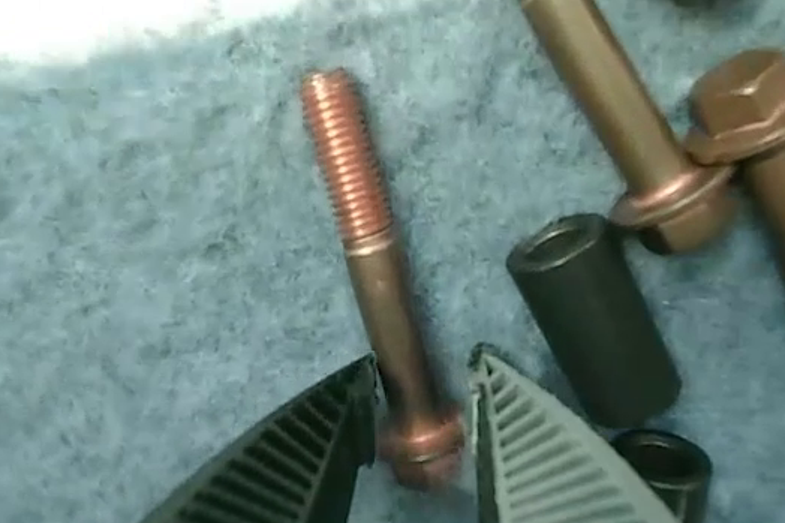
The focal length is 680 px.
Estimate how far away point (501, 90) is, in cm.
11.1
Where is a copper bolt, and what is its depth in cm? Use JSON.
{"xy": [752, 105], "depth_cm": 9.8}
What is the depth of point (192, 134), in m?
0.116
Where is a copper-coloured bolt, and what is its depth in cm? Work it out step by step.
Location: (423, 436)
Edge pixels: (337, 69), (432, 487)
Size in pixels = sqrt((432 - 337)^2 + (487 - 69)^2) = 429 px
Actual size: about 7.3 cm
Depth = focal length * actual size / size in pixels = 680 * 7.3 / 429 = 11.6 cm
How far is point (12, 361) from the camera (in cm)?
13.1
